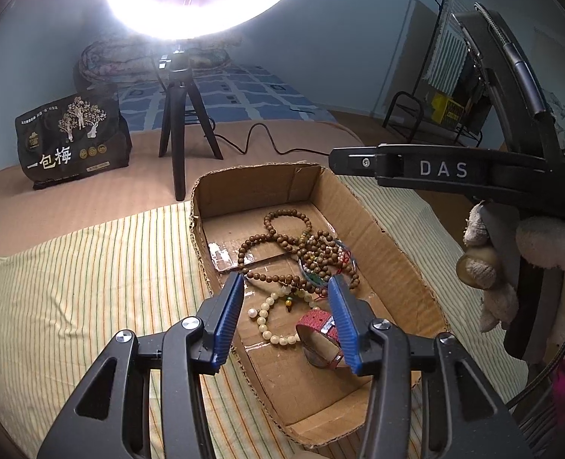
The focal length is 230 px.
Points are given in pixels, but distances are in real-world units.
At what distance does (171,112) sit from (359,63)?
184.1 centimetres

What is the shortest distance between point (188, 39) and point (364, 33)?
183.3 centimetres

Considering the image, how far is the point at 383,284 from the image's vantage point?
0.23 m

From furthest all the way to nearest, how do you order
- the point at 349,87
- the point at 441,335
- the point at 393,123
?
the point at 393,123 → the point at 349,87 → the point at 441,335

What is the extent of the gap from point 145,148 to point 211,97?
388mm

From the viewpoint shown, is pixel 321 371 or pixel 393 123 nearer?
pixel 321 371

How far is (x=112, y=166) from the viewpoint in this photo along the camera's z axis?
0.31 m

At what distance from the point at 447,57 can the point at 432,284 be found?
6.635 feet

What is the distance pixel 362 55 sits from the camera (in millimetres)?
1390

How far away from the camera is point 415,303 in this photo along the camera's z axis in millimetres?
195

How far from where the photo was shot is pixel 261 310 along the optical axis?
207 millimetres

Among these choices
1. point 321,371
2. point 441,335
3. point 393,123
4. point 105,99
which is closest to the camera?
point 441,335

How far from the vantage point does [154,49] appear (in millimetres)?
632

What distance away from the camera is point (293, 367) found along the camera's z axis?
0.18m

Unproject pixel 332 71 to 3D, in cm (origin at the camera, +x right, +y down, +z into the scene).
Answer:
(38.0, -120.0, 144.3)

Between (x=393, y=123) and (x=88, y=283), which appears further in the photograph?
(x=393, y=123)

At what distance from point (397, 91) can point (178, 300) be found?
7.651ft

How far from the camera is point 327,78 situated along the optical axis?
1.48 m

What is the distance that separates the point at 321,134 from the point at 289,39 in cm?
120.6

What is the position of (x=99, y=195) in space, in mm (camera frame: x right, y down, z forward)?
(-277, -48, 270)

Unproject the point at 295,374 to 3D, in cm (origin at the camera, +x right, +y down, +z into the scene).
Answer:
(1.1, 12.5, 17.2)

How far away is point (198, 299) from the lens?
0.21 metres

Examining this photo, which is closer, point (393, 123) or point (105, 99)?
point (105, 99)
